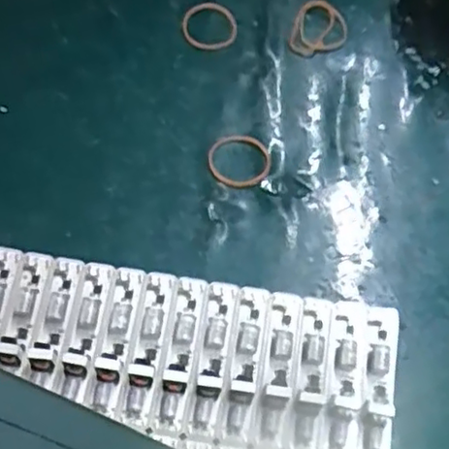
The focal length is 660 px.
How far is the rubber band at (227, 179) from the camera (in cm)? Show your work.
Endpoints: (206, 161), (271, 161)
Actual span ≈ 3.3 cm
Apparent span = 271 − 206 = 65 px
Distance from the camera = focal length × actual span / apparent span = 660 × 3.3 / 65 = 33.5 cm
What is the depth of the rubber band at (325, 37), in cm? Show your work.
Endpoints: (289, 33), (347, 33)
Actual span ≈ 3.2 cm
Apparent span = 347 − 289 = 58 px
Distance from the camera = focal length × actual span / apparent span = 660 × 3.2 / 58 = 36.4 cm
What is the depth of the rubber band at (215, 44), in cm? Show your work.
Endpoints: (180, 26), (237, 26)
Actual span ≈ 3.2 cm
Apparent span = 237 − 180 = 57 px
Distance from the camera = focal length × actual span / apparent span = 660 × 3.2 / 57 = 37.1 cm
